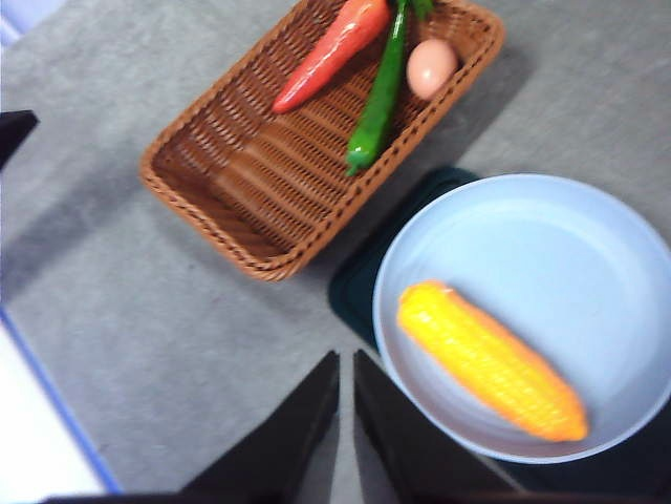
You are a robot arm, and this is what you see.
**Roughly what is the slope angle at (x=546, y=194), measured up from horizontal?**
~52 degrees

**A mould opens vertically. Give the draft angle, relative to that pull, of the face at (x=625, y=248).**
~44 degrees

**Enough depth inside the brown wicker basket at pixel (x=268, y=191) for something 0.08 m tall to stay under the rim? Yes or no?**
no

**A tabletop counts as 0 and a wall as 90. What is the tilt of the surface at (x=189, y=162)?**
~66 degrees

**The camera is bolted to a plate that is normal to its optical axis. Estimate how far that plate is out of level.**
~29 degrees

